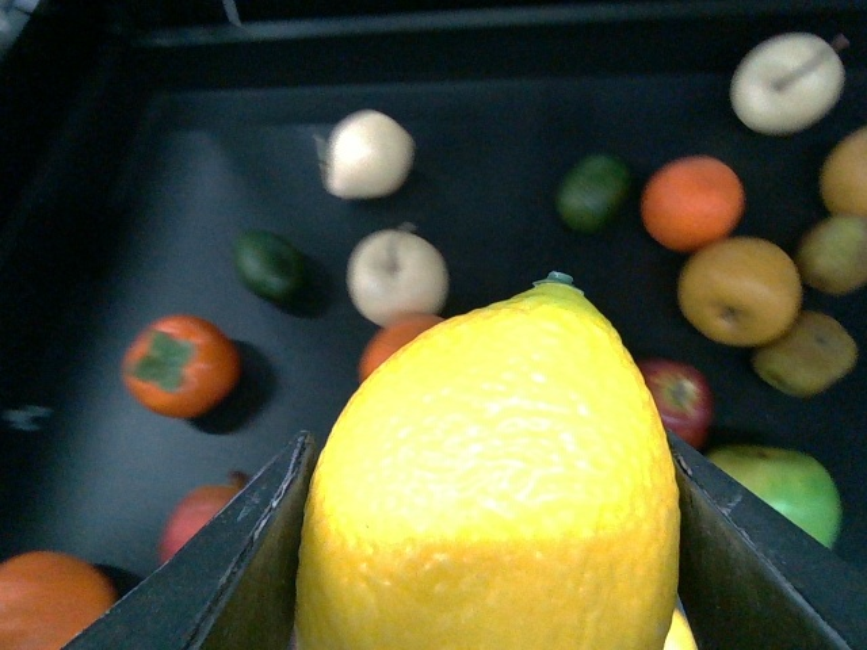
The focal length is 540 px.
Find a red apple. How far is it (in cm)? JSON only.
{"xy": [679, 386], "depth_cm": 38.8}
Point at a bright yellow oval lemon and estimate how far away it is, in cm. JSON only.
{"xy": [492, 501], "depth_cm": 6.9}
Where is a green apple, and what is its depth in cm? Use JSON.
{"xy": [783, 477], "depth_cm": 35.2}
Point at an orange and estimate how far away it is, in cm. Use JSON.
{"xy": [694, 199], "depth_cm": 47.3}
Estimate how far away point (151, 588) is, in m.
0.063
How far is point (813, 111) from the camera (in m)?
0.525
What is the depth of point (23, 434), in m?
0.507
